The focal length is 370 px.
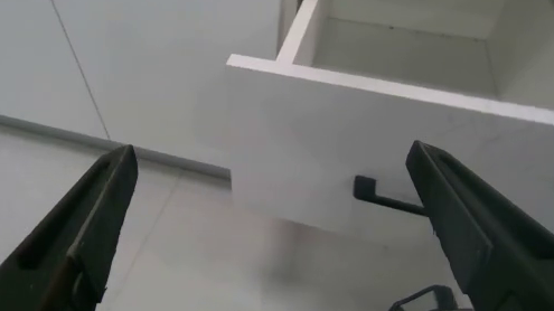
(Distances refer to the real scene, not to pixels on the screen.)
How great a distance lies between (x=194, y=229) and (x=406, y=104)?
613 millimetres

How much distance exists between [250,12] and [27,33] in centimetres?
44.0

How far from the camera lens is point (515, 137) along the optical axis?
0.308 m

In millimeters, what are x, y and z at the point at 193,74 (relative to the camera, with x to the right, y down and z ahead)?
(-149, -141, 641)

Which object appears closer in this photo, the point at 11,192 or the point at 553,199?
the point at 553,199

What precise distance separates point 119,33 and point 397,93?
1.639ft

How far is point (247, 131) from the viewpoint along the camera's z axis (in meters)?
0.372

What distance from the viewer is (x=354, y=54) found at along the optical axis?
660mm

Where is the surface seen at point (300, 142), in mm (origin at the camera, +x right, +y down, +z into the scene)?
(21, -13, 365)

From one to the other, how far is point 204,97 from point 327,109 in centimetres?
39.4

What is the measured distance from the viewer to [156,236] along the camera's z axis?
791 millimetres

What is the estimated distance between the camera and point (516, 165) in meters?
0.326

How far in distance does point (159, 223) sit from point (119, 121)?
24.2cm

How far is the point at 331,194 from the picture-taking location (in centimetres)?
41.0

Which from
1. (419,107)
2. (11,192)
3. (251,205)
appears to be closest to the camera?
(419,107)

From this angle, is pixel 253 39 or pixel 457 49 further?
pixel 457 49

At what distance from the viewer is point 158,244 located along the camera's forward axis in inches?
30.70

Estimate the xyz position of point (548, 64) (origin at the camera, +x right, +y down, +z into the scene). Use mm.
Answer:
(322, -108, 473)

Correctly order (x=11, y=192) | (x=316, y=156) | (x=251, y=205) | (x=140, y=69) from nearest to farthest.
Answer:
(x=316, y=156) < (x=251, y=205) < (x=140, y=69) < (x=11, y=192)

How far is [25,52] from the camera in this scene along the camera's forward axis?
69.2 cm

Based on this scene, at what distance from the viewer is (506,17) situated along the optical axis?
0.634 metres

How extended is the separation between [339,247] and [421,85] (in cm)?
37.2

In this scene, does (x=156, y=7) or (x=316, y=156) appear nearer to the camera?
(x=316, y=156)
